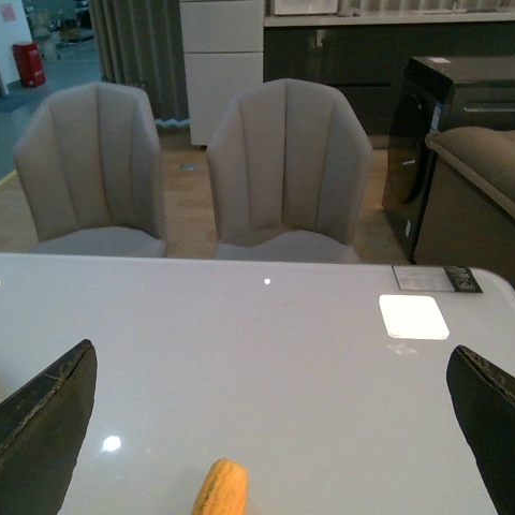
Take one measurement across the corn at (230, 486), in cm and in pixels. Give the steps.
True size: about 4.2 cm
Opposite edges: (202, 486), (247, 486)
Size in the image = 247 - 202 = 45 px
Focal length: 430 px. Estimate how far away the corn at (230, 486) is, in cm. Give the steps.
Distance = focal length * true size / size in the image = 430 * 4.2 / 45 = 40.1 cm
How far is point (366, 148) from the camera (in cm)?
108.3
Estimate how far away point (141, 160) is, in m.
1.17
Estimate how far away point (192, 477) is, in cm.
43.2
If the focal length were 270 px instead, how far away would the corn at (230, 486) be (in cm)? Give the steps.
Distance = focal length * true size / size in the image = 270 * 4.2 / 45 = 25.2 cm
